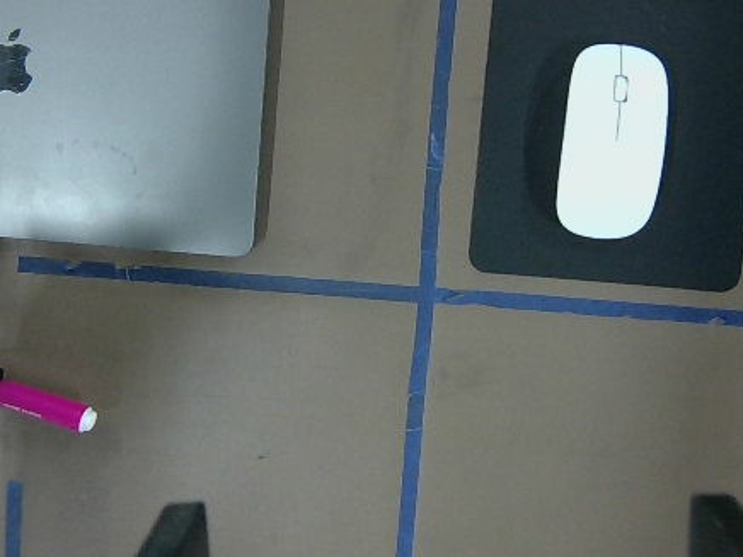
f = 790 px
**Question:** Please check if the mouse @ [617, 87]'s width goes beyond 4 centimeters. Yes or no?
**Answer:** Yes.

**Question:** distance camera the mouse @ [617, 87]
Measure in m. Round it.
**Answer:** Around 0.45 meters.

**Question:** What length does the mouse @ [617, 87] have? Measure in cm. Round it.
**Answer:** Around 11 centimeters.

